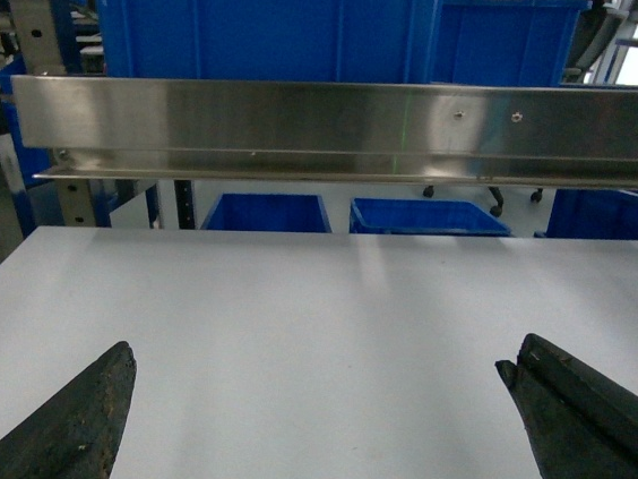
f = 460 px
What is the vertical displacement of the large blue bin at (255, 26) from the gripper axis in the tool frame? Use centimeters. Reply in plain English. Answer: Estimate: 3.6 cm up.
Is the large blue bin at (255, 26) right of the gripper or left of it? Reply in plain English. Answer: Looks like left.
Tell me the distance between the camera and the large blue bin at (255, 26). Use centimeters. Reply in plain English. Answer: The depth is 42.8 cm.
